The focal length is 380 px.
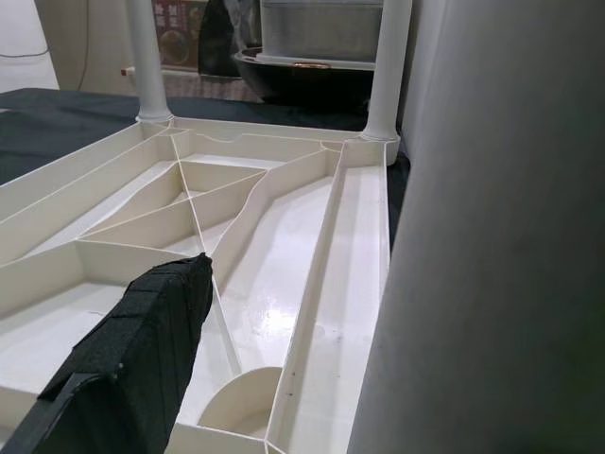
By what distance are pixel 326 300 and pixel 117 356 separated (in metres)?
0.176

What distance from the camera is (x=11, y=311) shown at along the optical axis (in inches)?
8.19

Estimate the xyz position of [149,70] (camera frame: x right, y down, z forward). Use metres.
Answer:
(-0.189, -0.187, 0.467)

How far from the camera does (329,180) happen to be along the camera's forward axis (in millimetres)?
395

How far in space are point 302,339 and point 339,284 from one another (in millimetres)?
54

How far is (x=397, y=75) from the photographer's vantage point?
0.395 metres

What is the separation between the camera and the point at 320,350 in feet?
0.640

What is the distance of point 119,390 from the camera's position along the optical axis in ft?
0.197

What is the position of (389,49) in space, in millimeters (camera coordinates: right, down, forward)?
(87, -175, 385)

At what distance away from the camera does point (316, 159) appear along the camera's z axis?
0.381m

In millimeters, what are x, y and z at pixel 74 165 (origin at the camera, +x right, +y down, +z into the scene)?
(-212, -54, 351)

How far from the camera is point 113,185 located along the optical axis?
0.351 m

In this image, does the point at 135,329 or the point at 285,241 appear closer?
the point at 135,329

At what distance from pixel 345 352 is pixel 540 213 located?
0.163 m

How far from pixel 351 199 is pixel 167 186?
0.536 ft

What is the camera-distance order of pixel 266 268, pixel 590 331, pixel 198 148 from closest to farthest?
pixel 590 331 → pixel 266 268 → pixel 198 148

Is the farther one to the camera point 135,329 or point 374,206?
point 374,206

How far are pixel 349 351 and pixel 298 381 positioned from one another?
34 millimetres

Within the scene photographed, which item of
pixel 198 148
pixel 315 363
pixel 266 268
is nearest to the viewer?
pixel 315 363

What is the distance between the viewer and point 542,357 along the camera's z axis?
5.5 cm

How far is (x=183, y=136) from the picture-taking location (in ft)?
1.477

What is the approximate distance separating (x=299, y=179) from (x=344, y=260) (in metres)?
0.127

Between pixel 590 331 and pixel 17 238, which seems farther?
pixel 17 238
